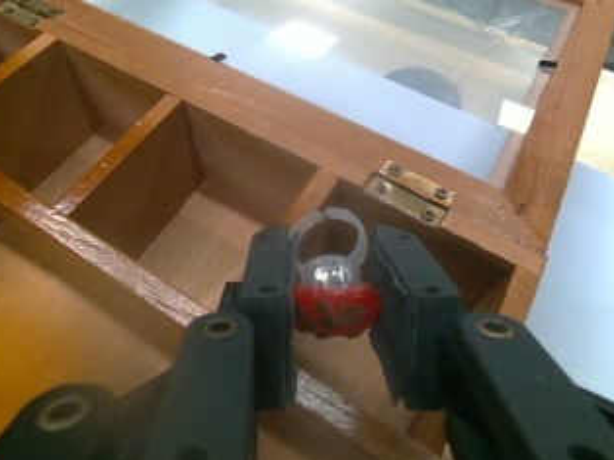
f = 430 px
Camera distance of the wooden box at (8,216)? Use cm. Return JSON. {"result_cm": 13.9}
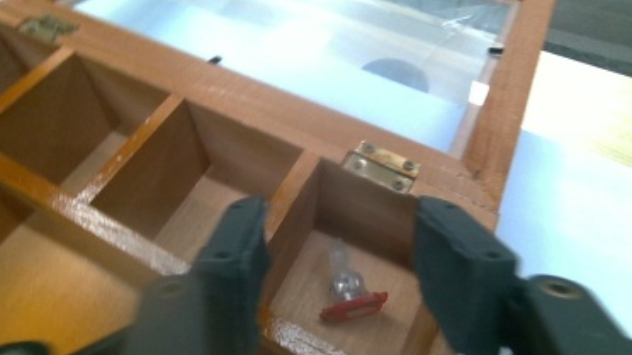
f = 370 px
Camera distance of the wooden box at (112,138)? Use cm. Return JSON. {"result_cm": 20.2}
